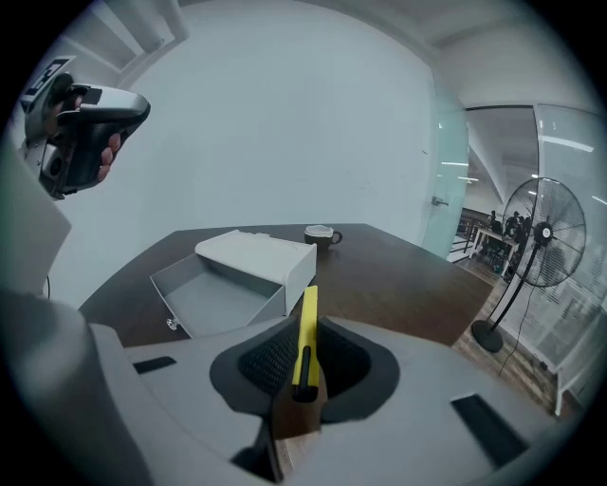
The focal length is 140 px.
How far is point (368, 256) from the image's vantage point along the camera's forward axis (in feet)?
1.602

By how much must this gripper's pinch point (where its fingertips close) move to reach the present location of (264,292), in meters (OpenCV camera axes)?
(-0.075, 0.042, 0.162)

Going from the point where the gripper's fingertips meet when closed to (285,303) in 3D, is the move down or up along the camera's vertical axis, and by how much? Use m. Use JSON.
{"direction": "down", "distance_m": 0.044}

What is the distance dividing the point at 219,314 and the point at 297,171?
77.8 centimetres

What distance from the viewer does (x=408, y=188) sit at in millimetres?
1037

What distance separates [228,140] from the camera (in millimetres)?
602

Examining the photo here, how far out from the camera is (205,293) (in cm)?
25.9

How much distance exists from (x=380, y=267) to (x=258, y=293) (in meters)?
0.363

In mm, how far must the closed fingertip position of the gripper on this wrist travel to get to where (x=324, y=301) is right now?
191

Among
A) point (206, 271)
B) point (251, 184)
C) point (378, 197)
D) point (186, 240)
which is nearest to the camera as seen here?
point (206, 271)

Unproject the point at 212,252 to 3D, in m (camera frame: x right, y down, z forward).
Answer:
(-0.203, 0.018, 0.281)

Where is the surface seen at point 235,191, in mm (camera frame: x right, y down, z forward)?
(-386, -293, 717)

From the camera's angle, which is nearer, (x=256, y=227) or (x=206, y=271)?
(x=206, y=271)

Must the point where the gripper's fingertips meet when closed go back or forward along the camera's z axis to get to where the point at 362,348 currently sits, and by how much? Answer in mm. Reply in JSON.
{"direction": "back", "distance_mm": 49}

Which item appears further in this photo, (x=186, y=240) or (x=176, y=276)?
(x=186, y=240)

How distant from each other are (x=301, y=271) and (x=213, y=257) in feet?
0.600

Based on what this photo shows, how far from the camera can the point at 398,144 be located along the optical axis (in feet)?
2.835

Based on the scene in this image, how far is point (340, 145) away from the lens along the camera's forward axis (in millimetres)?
771

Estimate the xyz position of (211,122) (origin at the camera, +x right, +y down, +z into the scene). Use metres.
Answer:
(-0.491, -0.635, 0.535)

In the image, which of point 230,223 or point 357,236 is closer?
point 357,236

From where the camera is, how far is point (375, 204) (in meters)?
0.999

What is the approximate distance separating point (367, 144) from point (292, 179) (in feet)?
1.885

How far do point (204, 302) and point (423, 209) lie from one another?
1.737 metres

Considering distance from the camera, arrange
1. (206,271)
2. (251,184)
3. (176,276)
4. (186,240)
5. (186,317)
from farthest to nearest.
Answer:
(251,184)
(186,240)
(206,271)
(176,276)
(186,317)

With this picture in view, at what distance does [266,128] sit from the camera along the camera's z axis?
2.072 ft

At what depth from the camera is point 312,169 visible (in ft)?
2.579

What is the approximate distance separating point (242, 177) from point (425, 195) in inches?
62.08
